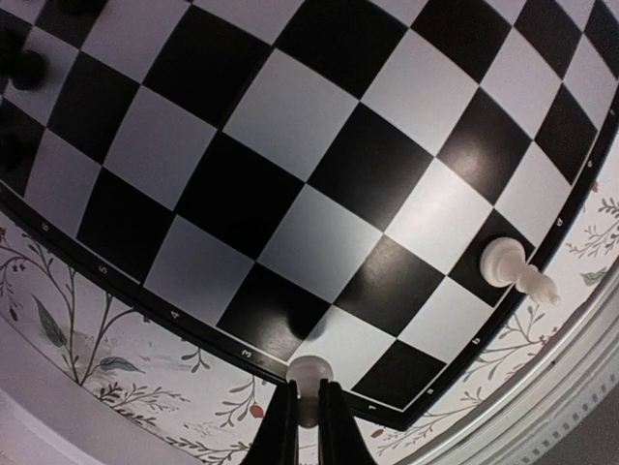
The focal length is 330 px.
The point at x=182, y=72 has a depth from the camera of 9.3 cm.
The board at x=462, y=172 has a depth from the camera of 10.6 cm.
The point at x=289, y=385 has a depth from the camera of 9.0 cm.
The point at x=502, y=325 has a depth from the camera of 12.5 cm.
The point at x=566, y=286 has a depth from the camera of 14.2 cm.
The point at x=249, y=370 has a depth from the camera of 12.4 cm.
